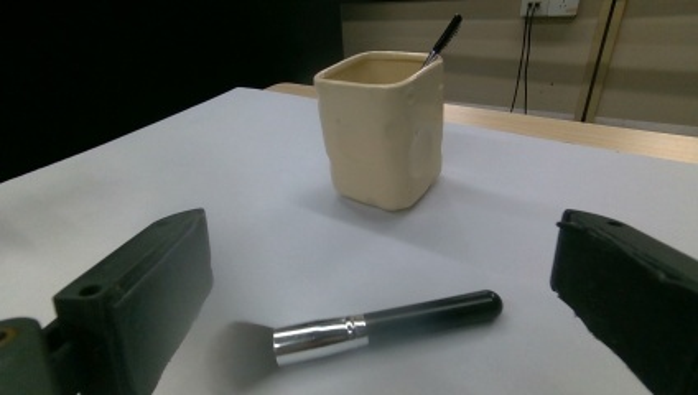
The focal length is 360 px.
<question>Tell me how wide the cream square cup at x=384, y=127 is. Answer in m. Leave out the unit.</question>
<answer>0.093</answer>
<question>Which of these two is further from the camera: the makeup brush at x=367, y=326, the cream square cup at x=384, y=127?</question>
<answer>cream square cup</answer>
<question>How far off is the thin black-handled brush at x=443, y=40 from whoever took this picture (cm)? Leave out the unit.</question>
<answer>26.3</answer>
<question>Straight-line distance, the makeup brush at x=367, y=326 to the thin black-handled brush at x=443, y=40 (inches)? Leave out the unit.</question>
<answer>8.2</answer>
